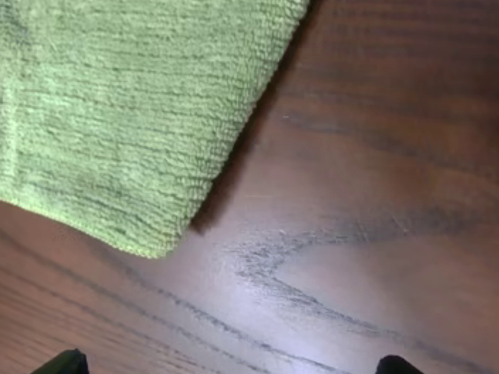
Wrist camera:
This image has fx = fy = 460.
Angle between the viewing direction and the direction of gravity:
24°
